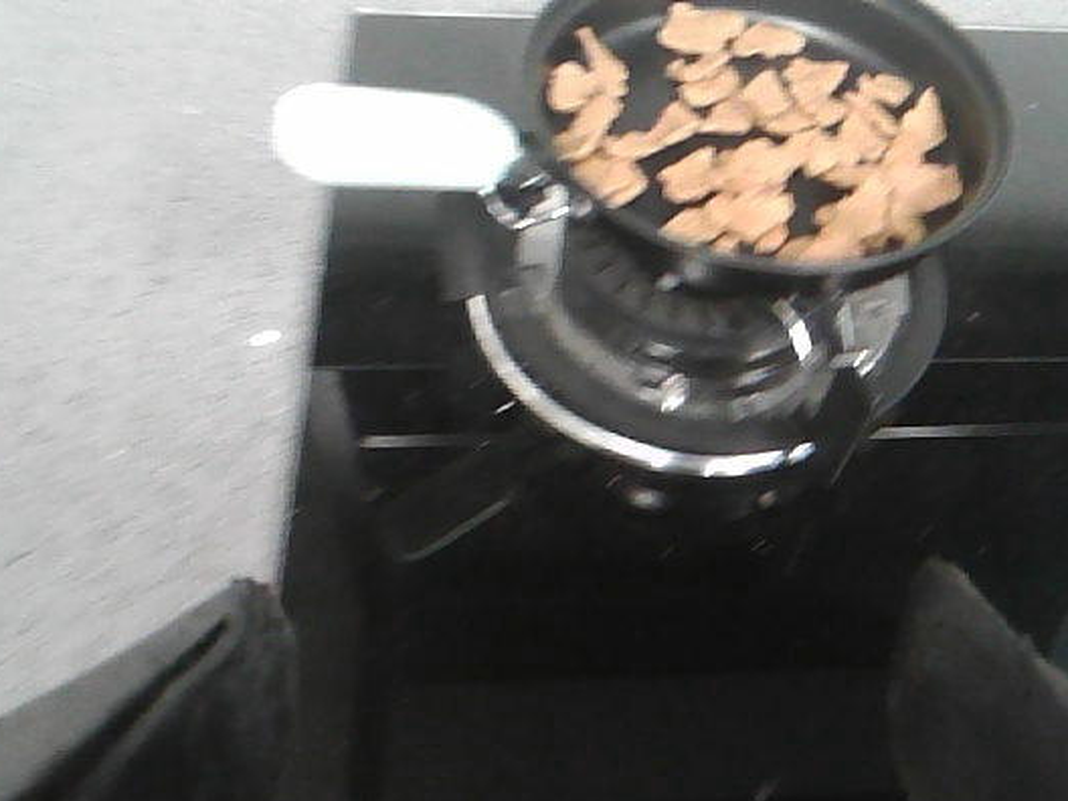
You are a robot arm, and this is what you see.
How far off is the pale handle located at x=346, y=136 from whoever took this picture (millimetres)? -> 255 mm
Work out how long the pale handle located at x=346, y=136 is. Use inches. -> 2.6 in
